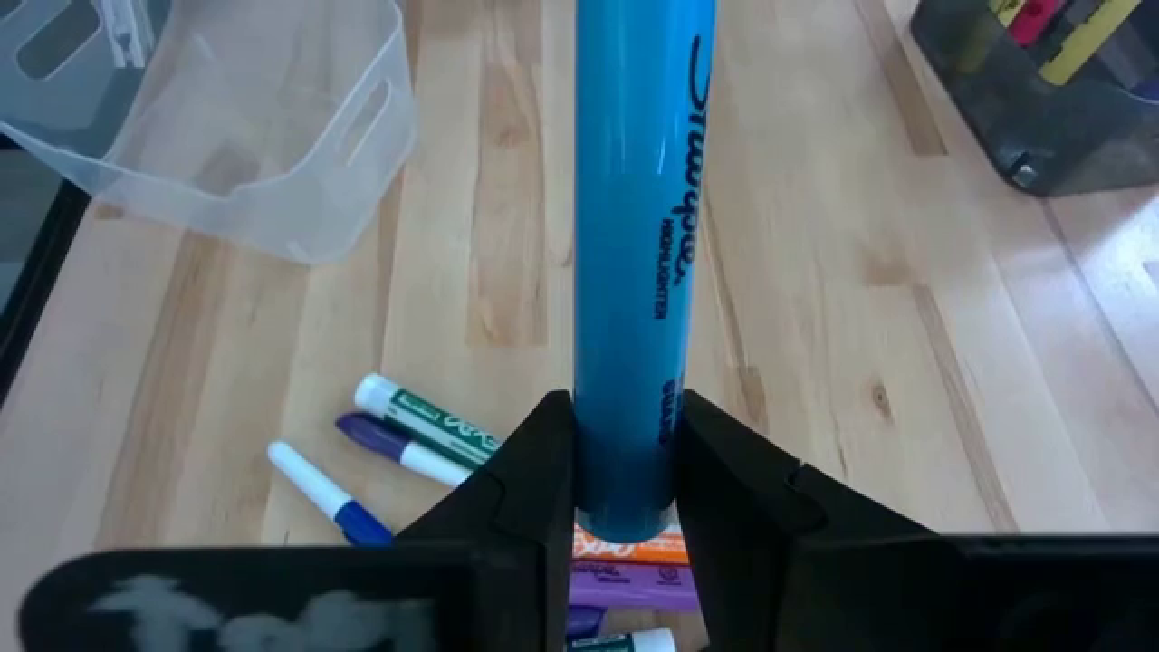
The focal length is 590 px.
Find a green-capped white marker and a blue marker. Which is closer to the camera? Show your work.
Green-capped white marker: pixel (437, 428), depth ≈ 27.5 cm
Blue marker: pixel (641, 37), depth ≈ 6.6 cm
Comparison: 6.6 < 27.5
Closer to the camera: blue marker
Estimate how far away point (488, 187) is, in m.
0.36
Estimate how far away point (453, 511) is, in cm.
6.4
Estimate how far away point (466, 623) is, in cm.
3.7
